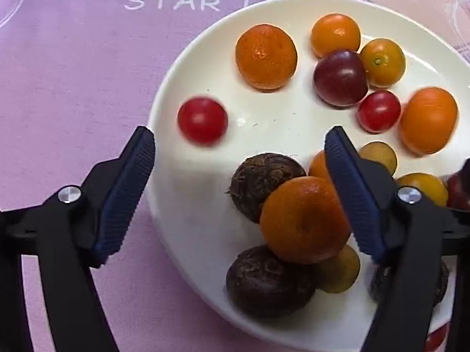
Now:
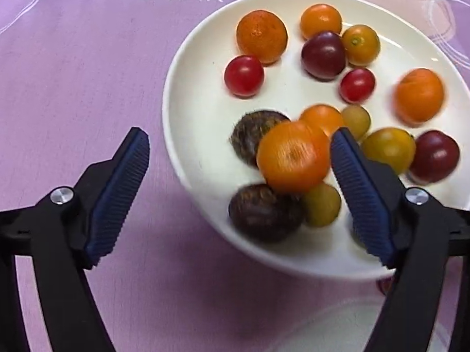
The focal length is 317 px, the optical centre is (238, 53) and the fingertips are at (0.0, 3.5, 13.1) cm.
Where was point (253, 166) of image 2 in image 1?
[255, 225]
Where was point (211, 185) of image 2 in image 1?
[205, 247]
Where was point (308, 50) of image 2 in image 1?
[321, 72]
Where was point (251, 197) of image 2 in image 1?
[254, 269]
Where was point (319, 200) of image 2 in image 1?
[334, 266]
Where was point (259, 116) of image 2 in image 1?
[262, 164]
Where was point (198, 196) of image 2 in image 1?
[188, 268]
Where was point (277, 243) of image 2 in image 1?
[281, 318]
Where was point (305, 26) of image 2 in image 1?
[317, 42]
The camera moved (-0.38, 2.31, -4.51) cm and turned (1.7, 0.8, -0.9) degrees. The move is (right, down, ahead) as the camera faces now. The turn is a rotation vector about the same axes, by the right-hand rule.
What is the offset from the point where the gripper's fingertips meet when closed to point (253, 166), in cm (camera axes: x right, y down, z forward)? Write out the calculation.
Match in image 1: (255, 225)
Lens distortion: too large to triangulate
Estimated depth ~ 20.0 cm
Right of the camera ~ 1.0 cm
Down from the camera ~ 7.5 cm
Offset = (right, down, depth) - fingertips = (1.0, 7.5, 20.0) - (0.0, 3.5, 13.1) = (1.0, 4.0, 6.9) cm
If I closed now, would that point be between the fingertips? no
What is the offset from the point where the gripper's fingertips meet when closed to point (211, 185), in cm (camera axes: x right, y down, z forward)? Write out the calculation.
Match in image 1: (205, 247)
Lens distortion: too large to triangulate
Estimated depth ~ 18.4 cm
Right of the camera ~ -1.7 cm
Down from the camera ~ 8.2 cm
Offset = (right, down, depth) - fingertips = (-1.7, 8.2, 18.4) - (0.0, 3.5, 13.1) = (-1.7, 4.7, 5.3) cm
If I closed now, would that point be between the fingertips? no
